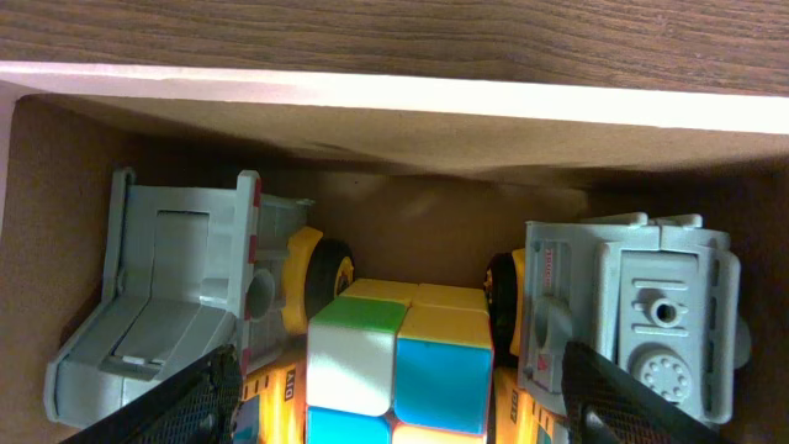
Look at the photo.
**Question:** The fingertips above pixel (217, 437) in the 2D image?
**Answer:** yes

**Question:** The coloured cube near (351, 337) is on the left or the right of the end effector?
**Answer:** left

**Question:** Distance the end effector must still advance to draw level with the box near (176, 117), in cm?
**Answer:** 2.0

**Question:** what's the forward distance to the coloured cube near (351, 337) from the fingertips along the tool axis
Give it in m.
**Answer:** 0.014

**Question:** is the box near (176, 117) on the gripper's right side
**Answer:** no

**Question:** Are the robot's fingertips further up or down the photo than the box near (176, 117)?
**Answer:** down

